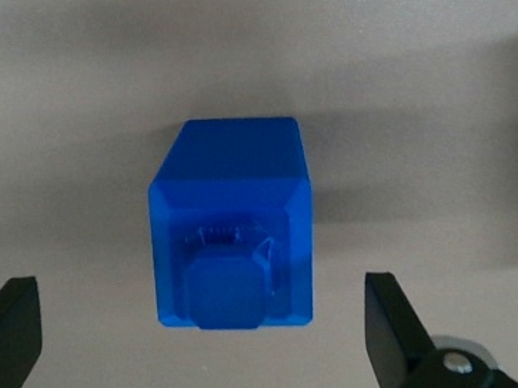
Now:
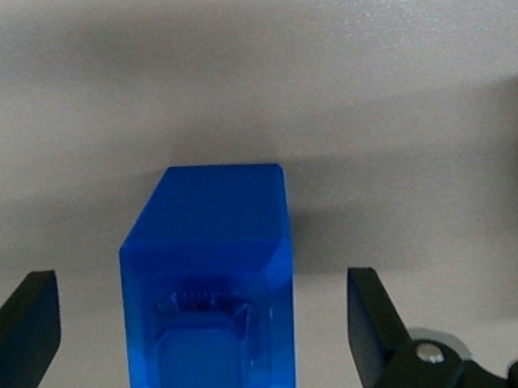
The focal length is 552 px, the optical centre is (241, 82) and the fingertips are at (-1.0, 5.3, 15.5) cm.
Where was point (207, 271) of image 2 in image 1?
[231, 208]
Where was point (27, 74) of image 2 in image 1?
[47, 38]
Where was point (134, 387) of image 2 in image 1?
[162, 317]
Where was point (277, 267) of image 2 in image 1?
[297, 204]
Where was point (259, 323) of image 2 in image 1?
[279, 256]
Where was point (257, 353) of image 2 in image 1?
[278, 284]
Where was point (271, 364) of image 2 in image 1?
[291, 295]
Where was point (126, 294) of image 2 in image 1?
[154, 230]
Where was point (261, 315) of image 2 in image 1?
[282, 249]
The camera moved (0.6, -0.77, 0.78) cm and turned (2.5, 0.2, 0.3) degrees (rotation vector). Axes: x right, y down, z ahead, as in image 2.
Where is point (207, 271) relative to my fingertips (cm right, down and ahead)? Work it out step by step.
Match in image 1: (231, 208)
Lens distortion: small
Corrected for the turn = (231, 208) rotated by (-2.5, -0.2, -0.3) degrees = (230, 234)
Parallax in y = 234 - 271 = -37 px
Pixels from centre = 234 - 82 = 152 px
Depth = (focal length * move down - pixels from centre * move ahead) / parallax = (552 * (-0.77) - 152 * 0.78) / (-37) = (-425.04 - 118.56) / (-37) = -543.6 / (-37) = 14.7 cm
Right of the camera = (x - centre x) * depth / focal length = (207 - 241) * 14.7 / 552 = -0.9 cm
Down from the camera = (y - centre y) * depth / focal length = (271 - 82) * 14.7 / 552 = 5.0 cm
Offset = (right, down, depth) - fingertips = (-0.9, 5.0, 14.7) - (-1.0, 5.3, 15.5) = (0.1, -0.3, -0.8) cm
Between the fingers? yes
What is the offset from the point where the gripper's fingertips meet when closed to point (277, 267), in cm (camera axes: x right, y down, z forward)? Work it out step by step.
Match in image 1: (297, 204)
Lens distortion: small
Corrected for the turn = (297, 204) rotated by (-2.5, -0.2, -0.3) degrees = (296, 229)
Parallax in y = 229 - 267 = -38 px
Pixels from centre = 229 - 82 = 147 px
Depth = (focal length * move down - pixels from centre * move ahead) / parallax = (552 * (-0.77) - 147 * 0.78) / (-38) = (-425.04 - 114.66) / (-38) = -539.7 / (-38) = 14.2 cm
Right of the camera = (x - centre x) * depth / focal length = (277 - 241) * 14.2 / 552 = 0.9 cm
Down from the camera = (y - centre y) * depth / focal length = (267 - 82) * 14.2 / 552 = 4.8 cm
Offset = (right, down, depth) - fingertips = (0.9, 4.8, 14.2) - (-1.0, 5.3, 15.5) = (1.9, -0.5, -1.3) cm
Between the fingers? yes
